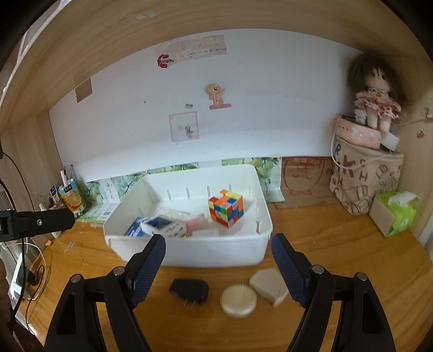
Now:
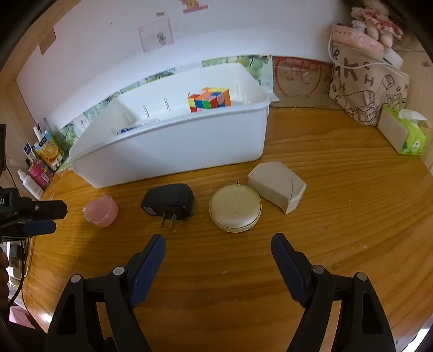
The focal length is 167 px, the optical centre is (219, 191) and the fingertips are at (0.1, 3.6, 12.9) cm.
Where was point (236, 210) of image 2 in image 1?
[239, 303]
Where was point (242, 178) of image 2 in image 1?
[245, 278]
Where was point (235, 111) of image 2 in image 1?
[245, 240]
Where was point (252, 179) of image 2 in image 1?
[252, 283]
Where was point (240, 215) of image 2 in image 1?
[241, 307]
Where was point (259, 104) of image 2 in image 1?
[263, 235]
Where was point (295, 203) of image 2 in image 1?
[280, 300]
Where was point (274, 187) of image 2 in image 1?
[266, 290]
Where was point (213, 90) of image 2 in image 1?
[230, 195]
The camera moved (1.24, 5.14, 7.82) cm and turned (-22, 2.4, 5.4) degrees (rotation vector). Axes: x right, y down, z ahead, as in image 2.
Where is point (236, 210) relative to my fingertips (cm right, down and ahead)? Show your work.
Match in image 1: (239, 303)
Lens distortion: too large to triangulate
Depth by eye ≈ 16.0 cm
Right of the camera = (x - centre x) · depth / focal length = (236 - 219) · 16.0 / 167 = 1.6 cm
Down from the camera = (y - centre y) · depth / focal length = (210 - 191) · 16.0 / 167 = 1.8 cm
From the fingertips = (right, down, depth) - fingertips = (1.6, 1.8, 16.0) - (0.1, 3.6, 12.9) = (1.5, -1.8, 3.1) cm
Between the fingers? no
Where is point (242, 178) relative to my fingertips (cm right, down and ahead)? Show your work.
Match in image 1: (245, 278)
Lens distortion: too large to triangulate
Depth by eye ≈ 20.3 cm
Right of the camera = (x - centre x) · depth / focal length = (242 - 219) · 20.3 / 167 = 2.8 cm
Down from the camera = (y - centre y) · depth / focal length = (178 - 191) · 20.3 / 167 = -1.6 cm
From the fingertips = (right, down, depth) - fingertips = (2.8, -1.6, 20.3) - (0.1, 3.6, 12.9) = (2.7, -5.2, 7.4) cm
Between the fingers? no
